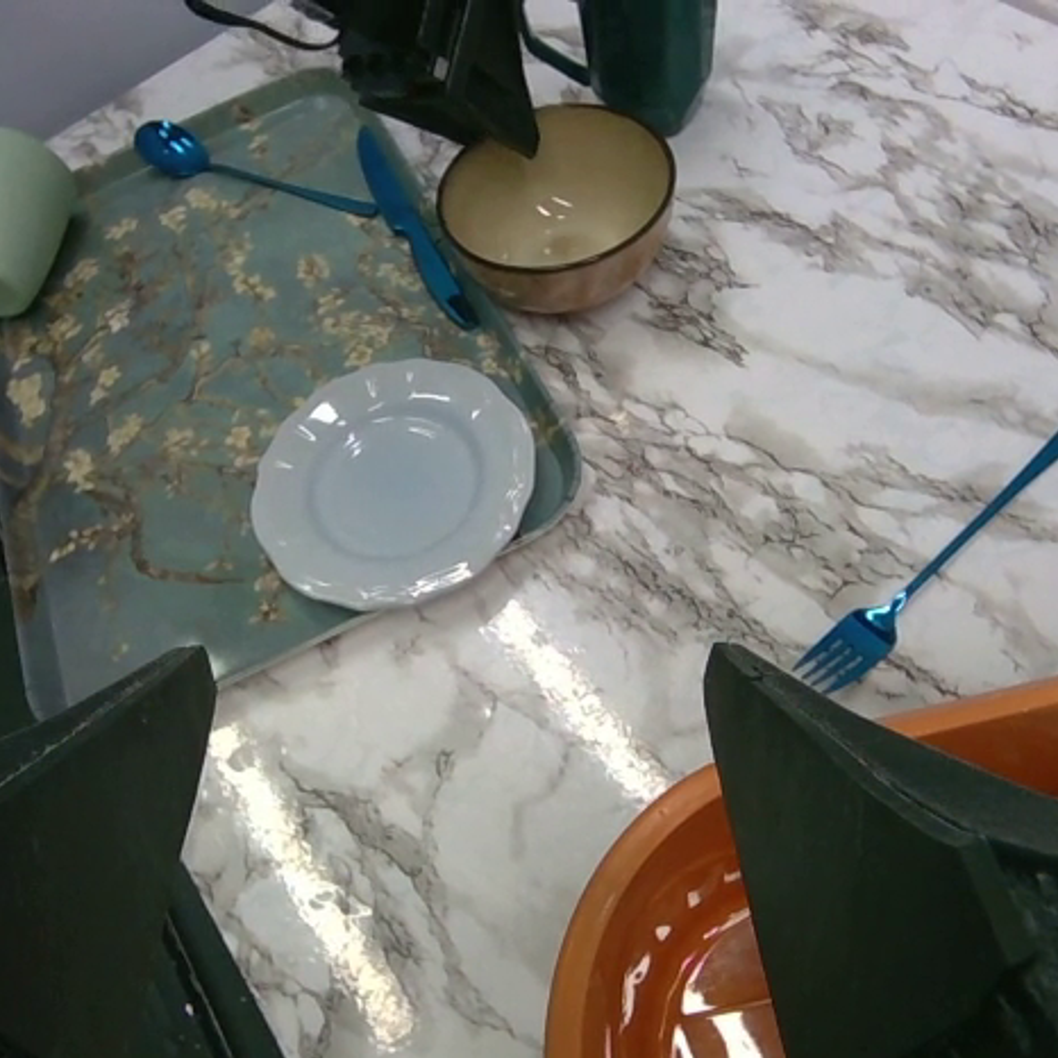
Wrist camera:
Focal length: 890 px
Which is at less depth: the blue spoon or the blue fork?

The blue fork

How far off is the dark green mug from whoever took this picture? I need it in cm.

~51.5cm

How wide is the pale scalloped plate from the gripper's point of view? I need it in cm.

~14.8cm

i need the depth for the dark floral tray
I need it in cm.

~54.9cm

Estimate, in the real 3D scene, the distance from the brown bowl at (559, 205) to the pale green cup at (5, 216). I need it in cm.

~36.1cm

